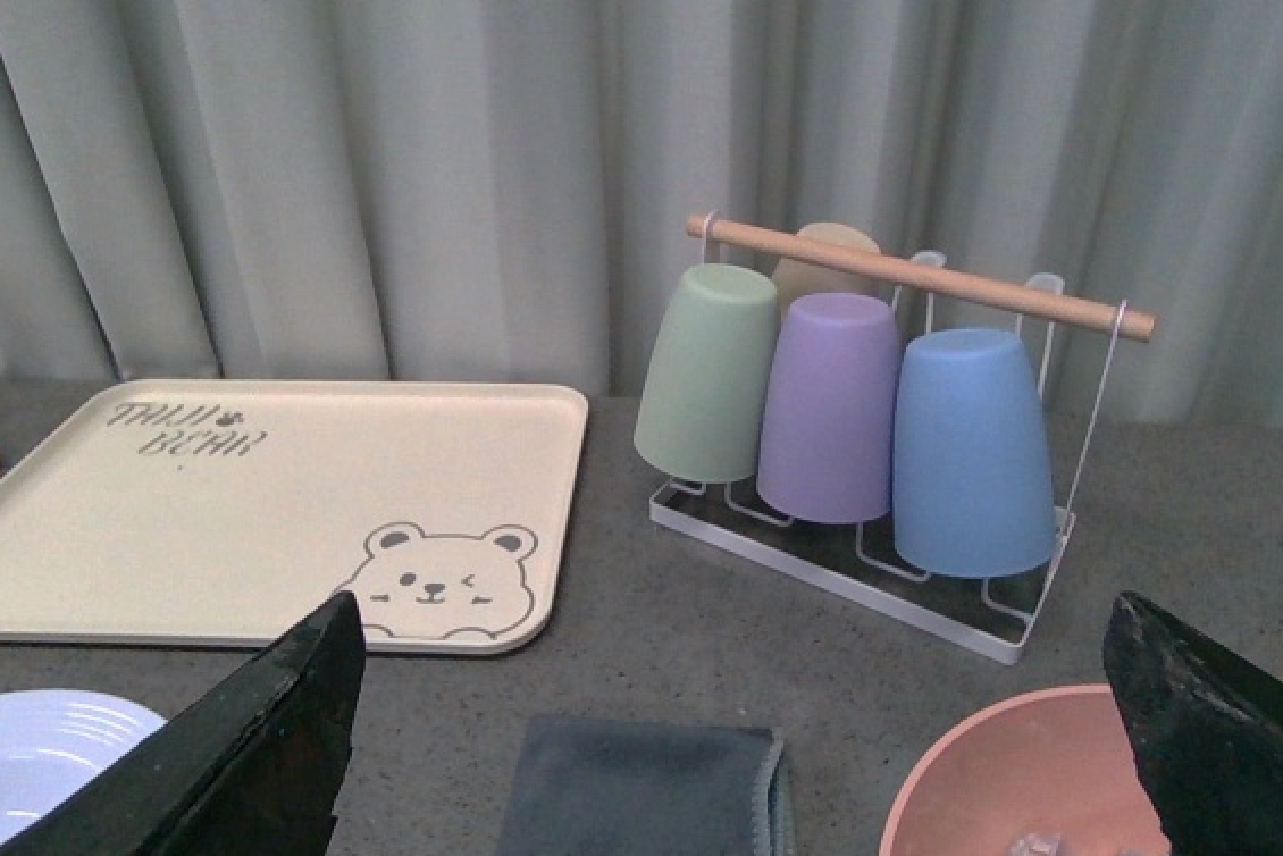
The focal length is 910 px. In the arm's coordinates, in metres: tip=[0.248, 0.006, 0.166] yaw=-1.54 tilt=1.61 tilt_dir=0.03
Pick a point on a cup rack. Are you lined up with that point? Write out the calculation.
Cup rack: pixel (841, 577)
Going straight down, the gripper lands: below the image
Offset right in the image ≈ 0.094 m
Offset up in the image ≈ 0.330 m
Image right, in the arm's axes = (cos(yaw), sin(yaw)) = (cos(-1.54), sin(-1.54)) = (0.031, -1.000)
Image up, in the arm's axes = (-sin(yaw), cos(yaw)) = (1.000, 0.031)
Move = offset right × image right + offset up × image up = 0.094 × (0.031, -1.000) + 0.330 × (1.000, 0.031) = (0.333, -0.084) m
New position = tip + move = (0.248, 0.006) + (0.333, -0.084) = (0.581, -0.078) m
Distance to move = √(0.333² + (-0.084)²) = 0.343 m
Lined up (within 0.02 m)? 0.343 ≥ 0.02, so no
